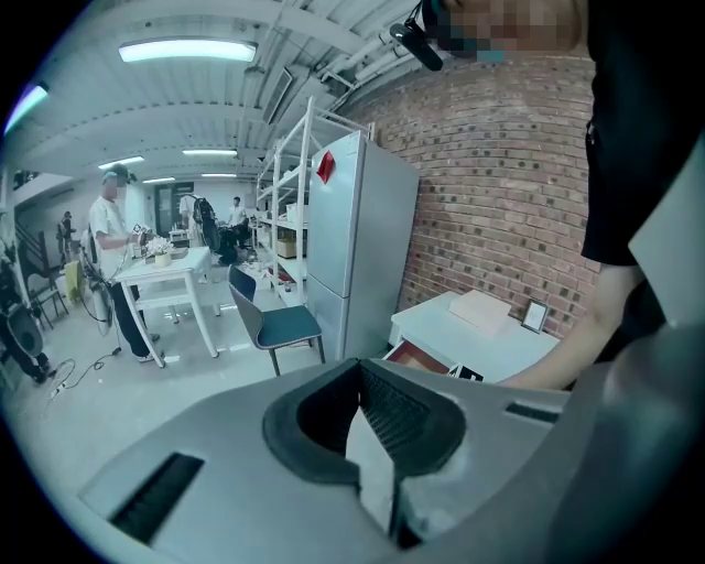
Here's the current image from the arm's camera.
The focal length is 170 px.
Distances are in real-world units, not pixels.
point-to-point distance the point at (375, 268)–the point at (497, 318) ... 67.2 cm
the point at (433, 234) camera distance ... 101.7 cm
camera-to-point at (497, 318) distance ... 57.5 cm
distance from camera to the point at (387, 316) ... 123.1 cm
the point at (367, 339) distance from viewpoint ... 117.0 cm
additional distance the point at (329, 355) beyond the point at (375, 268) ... 16.9 cm
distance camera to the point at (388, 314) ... 122.7 cm
